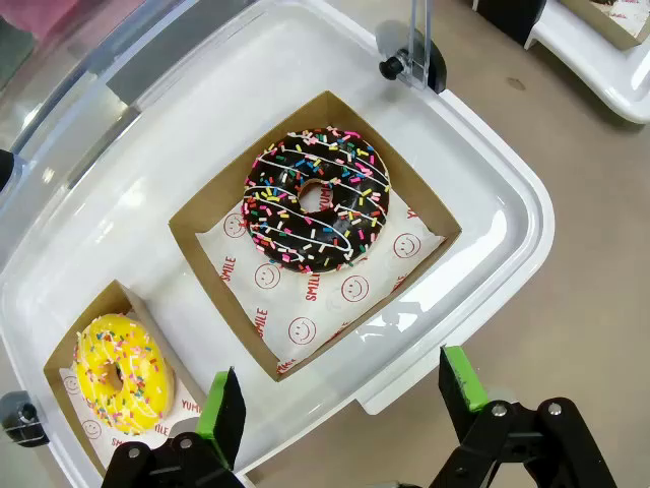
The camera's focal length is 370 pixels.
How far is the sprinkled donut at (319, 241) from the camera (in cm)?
22.8
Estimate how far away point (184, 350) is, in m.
0.252
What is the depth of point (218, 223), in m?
0.261
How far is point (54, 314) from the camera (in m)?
0.278
